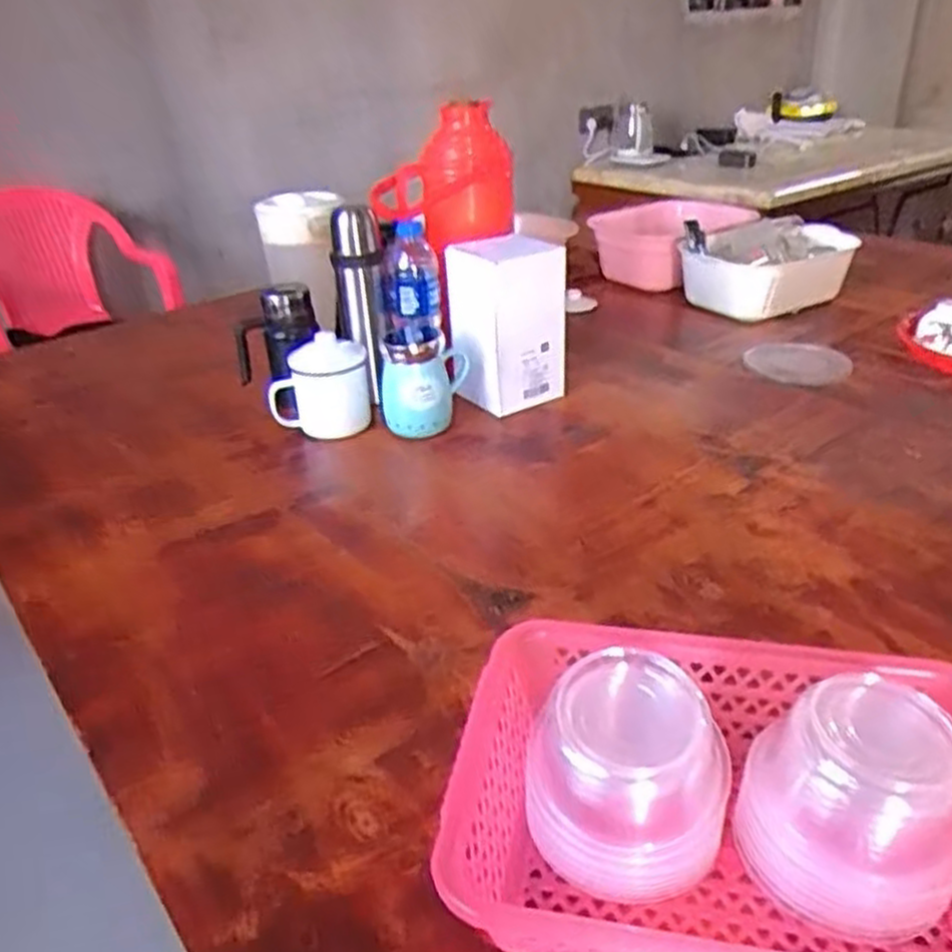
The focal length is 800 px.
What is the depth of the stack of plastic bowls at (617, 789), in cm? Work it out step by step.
Endpoints: (629, 647), (629, 903)
Actual span ≈ 14.8 cm
Apparent span = 903 - 647 = 256 px
Depth = focal length · actual span / apparent span = 800 · 14.8 / 256 = 46.2 cm
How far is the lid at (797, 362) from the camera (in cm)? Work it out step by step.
Endpoints: (742, 361), (853, 367)
Actual span ≈ 16.4 cm
Apparent span = √((853 - 742)² + (367 - 361)²) = 111 px
Depth = focal length · actual span / apparent span = 800 · 16.4 / 111 = 118.2 cm
